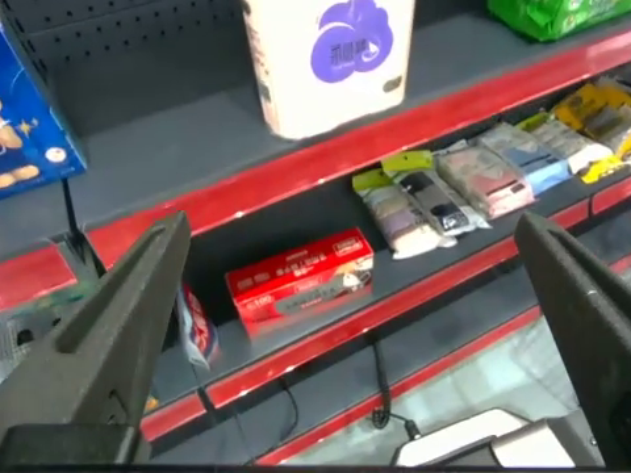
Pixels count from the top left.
The point at (49,288) is how far from the camera?
A: 166 centimetres
B: 39 centimetres
C: 80 centimetres
D: 344 centimetres
-> B
Tell me the distance from the camera to the red box at pixel (297,276).
A: 101 centimetres
B: 68 centimetres
C: 150 centimetres
D: 46 centimetres
-> B
For the log: distance between the point at (350,352) and the red box at pixel (297,276)?
A: 50 centimetres
B: 100 centimetres
C: 201 centimetres
-> A
I'm trying to figure out if the point at (232,53) or the point at (153,208) is closer to the camera. Which?
A: the point at (153,208)
B: the point at (232,53)
-> A
From where this photo was taken, how far away is the point at (1,122)?
A: 37 centimetres
B: 55 centimetres
-> A
i need the depth for the point at (438,62)
A: 51 centimetres
B: 101 centimetres
-> A
The point at (350,352) is how far from the camera?
A: 242 centimetres
B: 50 centimetres
C: 530 centimetres
D: 110 centimetres
-> D
